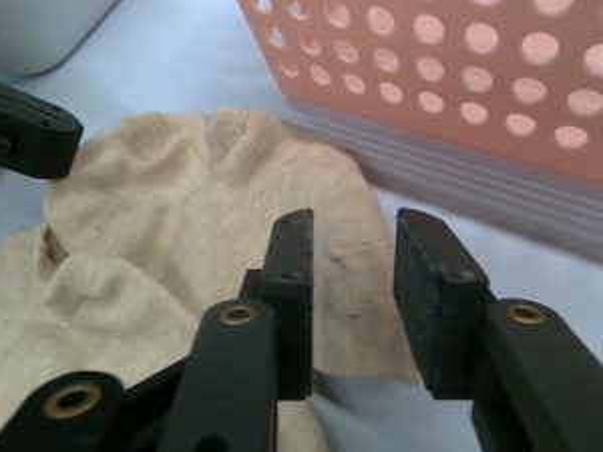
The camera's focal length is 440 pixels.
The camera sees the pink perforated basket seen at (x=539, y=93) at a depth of 12.0 cm.
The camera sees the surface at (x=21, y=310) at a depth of 16.9 cm.
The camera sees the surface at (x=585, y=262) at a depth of 13.2 cm.
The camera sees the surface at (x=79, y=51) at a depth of 25.9 cm.
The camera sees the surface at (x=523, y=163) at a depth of 15.2 cm.
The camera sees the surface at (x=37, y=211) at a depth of 20.6 cm.
